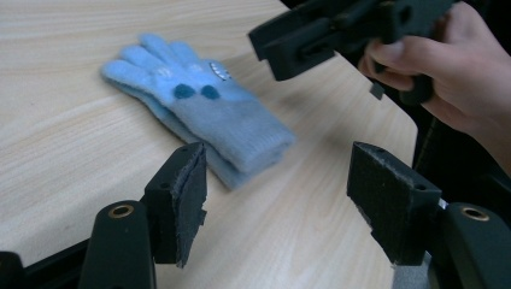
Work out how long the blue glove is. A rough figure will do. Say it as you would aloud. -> Thirteen centimetres.
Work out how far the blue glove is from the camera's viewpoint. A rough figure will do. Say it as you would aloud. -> Seventeen centimetres.
